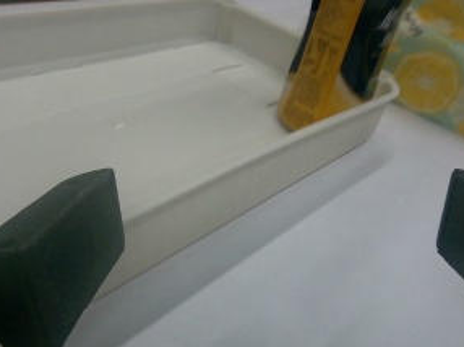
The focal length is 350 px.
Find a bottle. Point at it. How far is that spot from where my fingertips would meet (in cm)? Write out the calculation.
Where the fingertips would meet: pixel (273, 179), depth ≈ 10.8 cm
Bottle: pixel (336, 55), depth ≈ 19.7 cm
Ahead = object depth − fingertip depth = 19.7 − 10.8 = 8.9 cm
Right of the fingertips ≈ 3.9 cm
Down from the fingertips ≈ -7.3 cm
Straight-line distance = √(ahead² + right² + down²) = √(8.9² + 3.9² + (-7.3)²) = 12.2 cm
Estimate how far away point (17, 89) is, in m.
0.226
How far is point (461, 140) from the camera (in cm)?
27.7
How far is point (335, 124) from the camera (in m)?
0.189
